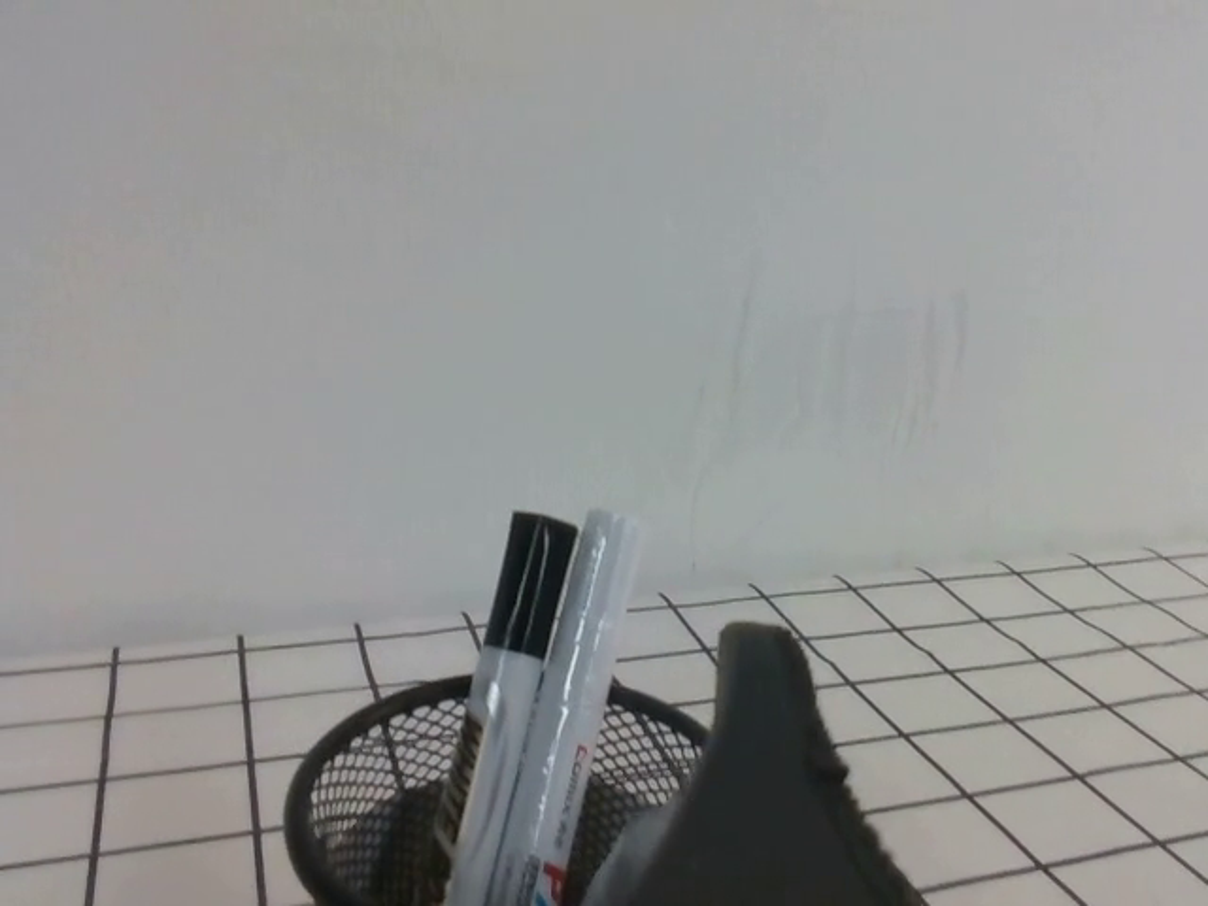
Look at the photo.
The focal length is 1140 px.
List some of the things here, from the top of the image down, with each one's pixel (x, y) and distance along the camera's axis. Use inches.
1. white marker: [570, 708], 9.6 in
2. black mesh pen holder: [361, 805], 9.7 in
3. white marker: [469, 829], 9.5 in

